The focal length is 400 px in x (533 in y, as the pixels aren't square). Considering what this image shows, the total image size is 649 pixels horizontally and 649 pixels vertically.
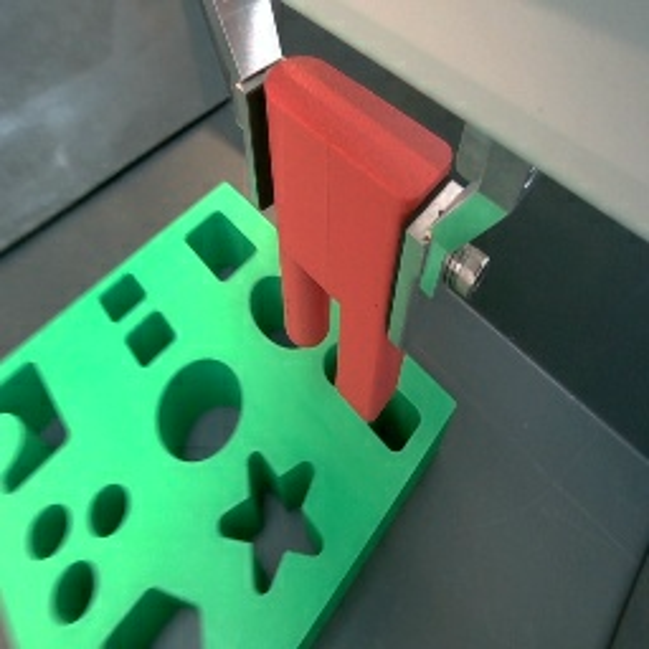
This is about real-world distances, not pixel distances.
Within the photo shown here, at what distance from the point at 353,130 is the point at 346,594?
207 millimetres

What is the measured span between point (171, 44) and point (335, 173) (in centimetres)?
42.3

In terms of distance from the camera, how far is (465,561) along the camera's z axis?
0.244 metres

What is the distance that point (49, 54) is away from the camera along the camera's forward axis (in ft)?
1.284

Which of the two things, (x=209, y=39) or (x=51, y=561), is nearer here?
(x=51, y=561)

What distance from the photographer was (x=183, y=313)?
275mm

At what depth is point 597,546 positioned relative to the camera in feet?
0.804

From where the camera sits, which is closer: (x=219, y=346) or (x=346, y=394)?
(x=346, y=394)

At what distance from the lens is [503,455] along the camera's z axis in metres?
0.273

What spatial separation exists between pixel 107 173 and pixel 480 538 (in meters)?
0.424

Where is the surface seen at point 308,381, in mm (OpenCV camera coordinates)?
(-6, 27, 247)

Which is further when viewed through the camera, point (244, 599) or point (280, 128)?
point (244, 599)

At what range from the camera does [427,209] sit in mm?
103

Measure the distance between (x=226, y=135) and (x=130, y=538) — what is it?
342mm

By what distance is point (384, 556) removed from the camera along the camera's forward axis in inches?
9.73

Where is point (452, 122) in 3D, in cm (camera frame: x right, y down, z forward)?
(9.4, -10.5, 27.2)

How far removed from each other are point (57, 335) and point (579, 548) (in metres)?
0.358

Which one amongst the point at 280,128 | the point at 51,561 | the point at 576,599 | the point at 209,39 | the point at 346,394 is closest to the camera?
the point at 280,128

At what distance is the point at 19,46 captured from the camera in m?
0.381

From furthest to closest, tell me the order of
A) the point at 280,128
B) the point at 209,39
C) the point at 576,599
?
the point at 209,39, the point at 576,599, the point at 280,128

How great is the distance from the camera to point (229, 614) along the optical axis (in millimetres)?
191

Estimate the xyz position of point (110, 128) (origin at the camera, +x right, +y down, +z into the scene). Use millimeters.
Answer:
(-218, -156, 414)

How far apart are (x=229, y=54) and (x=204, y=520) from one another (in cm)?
17.1
